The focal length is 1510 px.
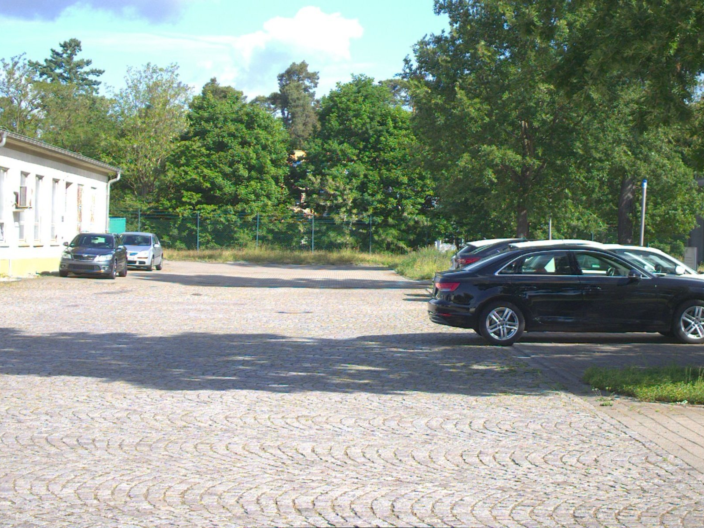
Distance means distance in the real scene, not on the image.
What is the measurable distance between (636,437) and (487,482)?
261cm

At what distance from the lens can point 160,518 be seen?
26.5 feet

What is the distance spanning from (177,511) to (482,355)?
39.6 feet

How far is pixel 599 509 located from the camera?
854 centimetres

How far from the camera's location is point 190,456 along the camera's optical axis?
10.2 meters

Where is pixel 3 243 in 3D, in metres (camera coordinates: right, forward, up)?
(-9.38, 40.61, 0.55)

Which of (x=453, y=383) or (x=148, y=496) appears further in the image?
(x=453, y=383)

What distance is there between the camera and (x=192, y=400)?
1388 centimetres

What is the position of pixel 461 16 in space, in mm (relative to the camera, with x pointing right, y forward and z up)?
(3108, 42830, 6995)

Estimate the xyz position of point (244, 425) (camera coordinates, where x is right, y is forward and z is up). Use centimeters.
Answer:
(-86, 1207, -129)

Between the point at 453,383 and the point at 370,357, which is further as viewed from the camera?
the point at 370,357

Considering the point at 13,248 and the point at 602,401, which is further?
the point at 13,248

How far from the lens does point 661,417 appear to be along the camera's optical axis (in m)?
13.0

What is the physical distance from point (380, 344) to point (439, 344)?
0.85 metres

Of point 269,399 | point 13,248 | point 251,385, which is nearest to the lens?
point 269,399

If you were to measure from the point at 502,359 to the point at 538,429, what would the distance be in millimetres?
7133

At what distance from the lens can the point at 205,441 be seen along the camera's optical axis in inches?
436

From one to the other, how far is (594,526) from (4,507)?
322 centimetres

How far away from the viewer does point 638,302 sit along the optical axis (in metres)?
21.6

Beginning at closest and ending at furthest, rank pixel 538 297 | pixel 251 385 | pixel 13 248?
pixel 251 385 → pixel 538 297 → pixel 13 248

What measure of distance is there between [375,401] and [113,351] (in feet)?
24.1

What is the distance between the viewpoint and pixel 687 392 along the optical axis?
555 inches

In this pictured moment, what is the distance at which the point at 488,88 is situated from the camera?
42.2m
